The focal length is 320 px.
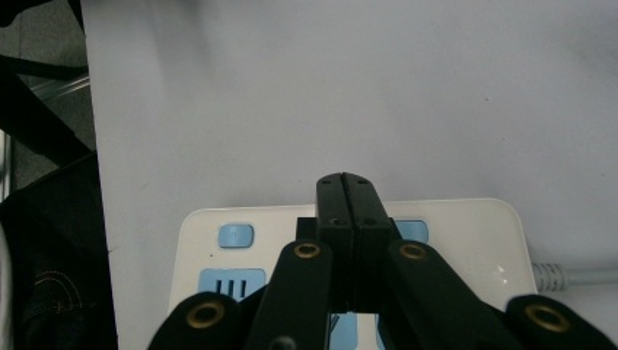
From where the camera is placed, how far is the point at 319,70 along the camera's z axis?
8.90 inches

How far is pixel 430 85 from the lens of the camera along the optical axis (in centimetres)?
20.6

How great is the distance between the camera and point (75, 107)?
1182 mm

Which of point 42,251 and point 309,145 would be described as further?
point 42,251

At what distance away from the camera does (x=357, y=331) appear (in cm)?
13.5

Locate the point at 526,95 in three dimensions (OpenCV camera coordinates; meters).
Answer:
(0.133, -0.048, 0.192)

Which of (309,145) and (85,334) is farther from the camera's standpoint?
(85,334)

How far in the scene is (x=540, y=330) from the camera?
0.049 meters

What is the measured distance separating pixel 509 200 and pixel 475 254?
0.173 ft

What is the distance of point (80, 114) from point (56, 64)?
0.228 meters

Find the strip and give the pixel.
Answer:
(467, 232)

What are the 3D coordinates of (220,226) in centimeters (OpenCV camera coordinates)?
(-4.6, 2.7, 16.5)

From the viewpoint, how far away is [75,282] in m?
0.297

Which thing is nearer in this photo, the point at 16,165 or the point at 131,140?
the point at 131,140

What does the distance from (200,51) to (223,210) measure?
152 millimetres

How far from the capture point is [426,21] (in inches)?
8.90

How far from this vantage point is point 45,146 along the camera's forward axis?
468 millimetres

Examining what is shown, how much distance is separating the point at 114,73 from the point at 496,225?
0.963 ft
